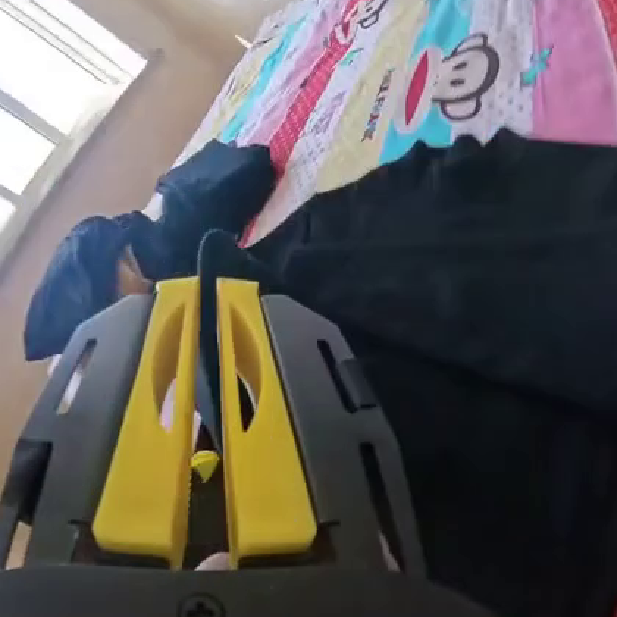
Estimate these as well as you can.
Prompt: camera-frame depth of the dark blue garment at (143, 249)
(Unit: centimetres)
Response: The estimated depth of the dark blue garment at (143, 249) from the camera is 74.2 cm.

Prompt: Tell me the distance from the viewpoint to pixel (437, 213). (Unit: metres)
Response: Pixel (437, 213) appears at a camera distance of 0.439 m.

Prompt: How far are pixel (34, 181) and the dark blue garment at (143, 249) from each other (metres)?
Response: Going straight from pixel (34, 181) to the dark blue garment at (143, 249) covers 1.206 m.

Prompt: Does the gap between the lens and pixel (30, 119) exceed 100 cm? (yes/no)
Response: yes

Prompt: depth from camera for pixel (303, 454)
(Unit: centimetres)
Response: From where the picture was taken, pixel (303, 454) is about 7.4 cm away.

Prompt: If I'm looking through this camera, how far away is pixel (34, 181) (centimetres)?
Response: The camera sees pixel (34, 181) at a depth of 146.6 cm.

